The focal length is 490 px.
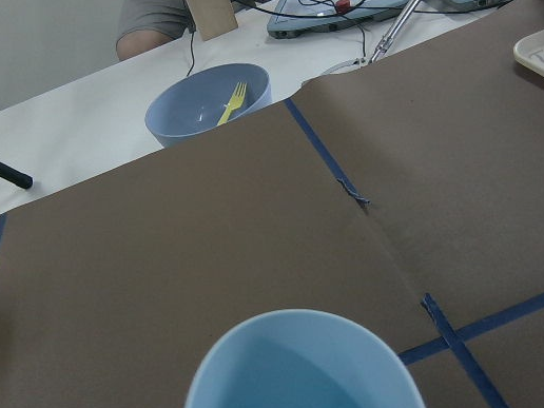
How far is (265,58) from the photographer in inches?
39.11

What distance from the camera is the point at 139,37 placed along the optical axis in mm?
1253

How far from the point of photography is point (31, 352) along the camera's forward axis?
44.0 cm

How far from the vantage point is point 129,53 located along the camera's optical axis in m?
1.25

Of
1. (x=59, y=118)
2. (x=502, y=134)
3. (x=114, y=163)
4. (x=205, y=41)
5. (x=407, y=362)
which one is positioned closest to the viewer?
(x=407, y=362)

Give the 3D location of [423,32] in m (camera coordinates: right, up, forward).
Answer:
(0.269, 0.306, 0.876)

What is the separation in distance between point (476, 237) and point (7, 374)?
16.42 inches

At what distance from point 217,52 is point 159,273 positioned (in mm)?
738

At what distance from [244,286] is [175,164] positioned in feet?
0.76

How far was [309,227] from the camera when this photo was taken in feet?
1.50

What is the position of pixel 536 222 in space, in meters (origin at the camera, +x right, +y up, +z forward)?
(0.208, -0.015, 0.390)

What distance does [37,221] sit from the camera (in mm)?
595

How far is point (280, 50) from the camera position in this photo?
3.285 feet

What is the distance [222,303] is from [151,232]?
5.56 inches

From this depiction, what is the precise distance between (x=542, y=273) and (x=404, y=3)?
72.7cm

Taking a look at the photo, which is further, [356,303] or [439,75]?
[439,75]

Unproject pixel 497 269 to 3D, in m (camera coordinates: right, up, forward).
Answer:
(0.168, -0.049, 0.370)

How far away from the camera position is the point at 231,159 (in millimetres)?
575

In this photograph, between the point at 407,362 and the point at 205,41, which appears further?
the point at 205,41

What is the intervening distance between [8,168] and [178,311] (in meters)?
0.58

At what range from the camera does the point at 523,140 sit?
0.46m

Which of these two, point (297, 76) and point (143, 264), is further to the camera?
point (297, 76)

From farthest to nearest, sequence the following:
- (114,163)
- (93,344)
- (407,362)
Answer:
1. (114,163)
2. (93,344)
3. (407,362)
